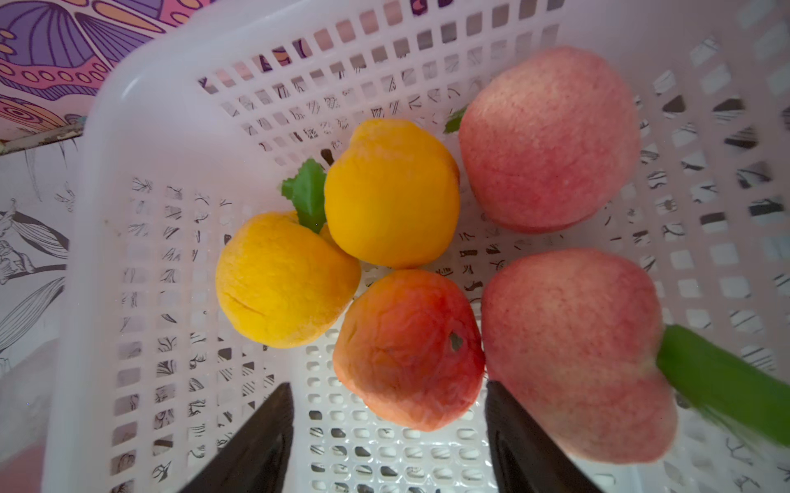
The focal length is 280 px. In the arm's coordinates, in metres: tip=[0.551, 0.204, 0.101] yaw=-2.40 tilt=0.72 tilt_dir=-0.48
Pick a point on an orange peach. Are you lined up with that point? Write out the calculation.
Orange peach: pixel (410, 362)
Going straight down, the gripper lands at: (399, 389)
Error right in the image ~ 0.004 m
Error up in the image ~ 0.010 m
Image right, in the arm's axes = (cos(yaw), sin(yaw)) = (cos(-2.40), sin(-2.40)) = (-0.737, -0.675)
Image up, in the arm's axes = (-sin(yaw), cos(yaw)) = (0.675, -0.737)
Move = error right * image right + error up * image up = 0.004 * (-0.737, -0.675) + 0.010 * (0.675, -0.737) = (0.004, -0.010) m
Target = tip + move = (0.551, 0.204) + (0.004, -0.010) = (0.555, 0.194) m
Distance to move = sqrt(0.004**2 + (-0.010)**2) = 0.011 m
Lined up (within 0.02 m)? 0.011 < 0.02, so yes
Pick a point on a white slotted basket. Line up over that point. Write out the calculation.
White slotted basket: pixel (207, 124)
Going straight down, the gripper lands at: (399, 389)
Error right in the image ~ -0.104 m
Error up in the image ~ 0.119 m
Image right, in the arm's axes = (cos(yaw), sin(yaw)) = (cos(-2.40), sin(-2.40)) = (-0.737, -0.675)
Image up, in the arm's axes = (-sin(yaw), cos(yaw)) = (0.675, -0.737)
Move = error right * image right + error up * image up = -0.104 * (-0.737, -0.675) + 0.119 * (0.675, -0.737) = (0.157, -0.018) m
Target = tip + move = (0.551, 0.204) + (0.157, -0.018) = (0.708, 0.186) m
Distance to move = sqrt(0.157**2 + (-0.018)**2) = 0.158 m
Lined up before moving (within 0.02 m)? 0.158 >= 0.02, so no
